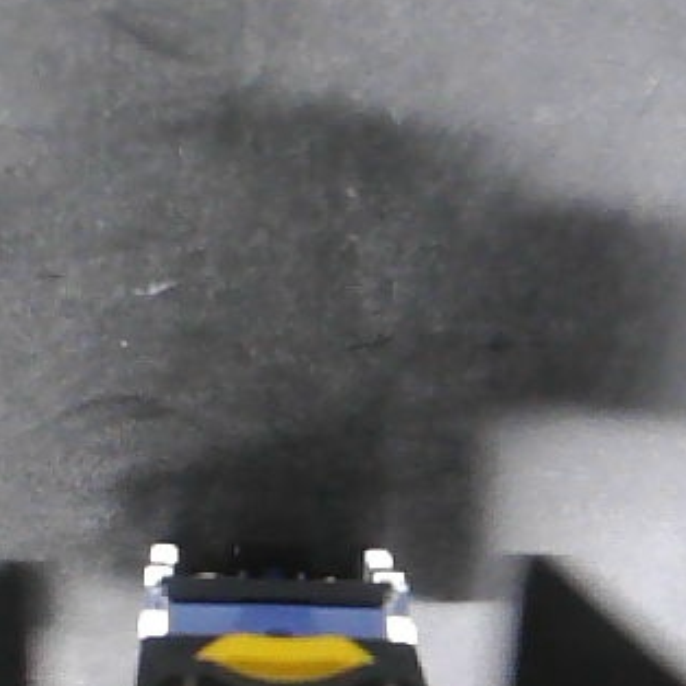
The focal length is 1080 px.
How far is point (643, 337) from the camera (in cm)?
13.3
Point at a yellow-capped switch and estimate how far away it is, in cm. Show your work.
Pixel: (282, 660)
Endpoints: (197, 656), (372, 661)
Span in the image = √((372 − 197)² + (661 − 656)²) = 175 px
Actual span ≈ 1.8 cm
Depth = focal length × actual span ÷ span in the image = 1080 × 1.8 ÷ 175 = 11.1 cm
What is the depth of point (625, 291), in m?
0.131
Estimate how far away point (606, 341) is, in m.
0.133
